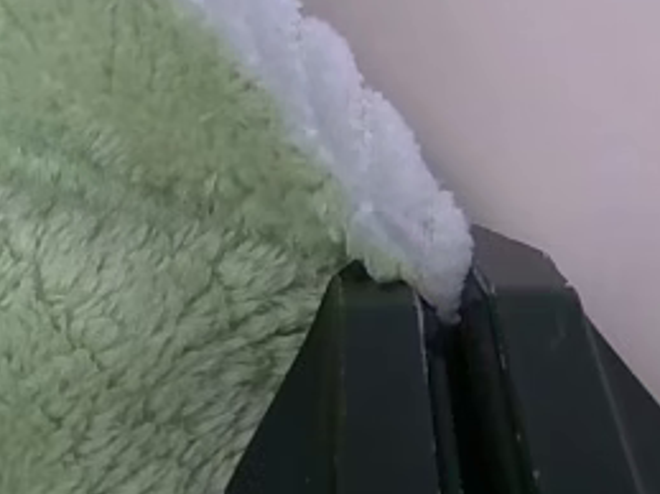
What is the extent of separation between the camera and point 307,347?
7.3 cm

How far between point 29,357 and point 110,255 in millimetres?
12

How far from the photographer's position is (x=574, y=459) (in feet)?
0.207

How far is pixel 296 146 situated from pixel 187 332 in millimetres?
19

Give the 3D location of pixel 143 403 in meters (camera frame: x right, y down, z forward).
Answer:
(-0.016, 0.014, 0.089)

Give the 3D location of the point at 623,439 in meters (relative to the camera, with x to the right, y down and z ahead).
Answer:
(0.019, 0.012, 0.065)

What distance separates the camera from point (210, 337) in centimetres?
9.0

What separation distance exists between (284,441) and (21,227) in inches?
1.65

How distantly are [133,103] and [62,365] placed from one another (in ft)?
0.086

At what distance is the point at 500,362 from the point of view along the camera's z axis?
0.226ft

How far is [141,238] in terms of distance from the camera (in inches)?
3.72

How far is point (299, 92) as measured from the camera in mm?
88

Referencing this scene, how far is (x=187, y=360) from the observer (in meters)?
0.090

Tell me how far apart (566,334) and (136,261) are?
0.042 m

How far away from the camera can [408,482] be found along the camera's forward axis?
62 millimetres

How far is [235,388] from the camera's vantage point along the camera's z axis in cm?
8.8

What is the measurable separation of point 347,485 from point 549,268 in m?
0.027

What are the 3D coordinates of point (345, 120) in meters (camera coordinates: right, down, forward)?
(0.001, -0.010, 0.083)
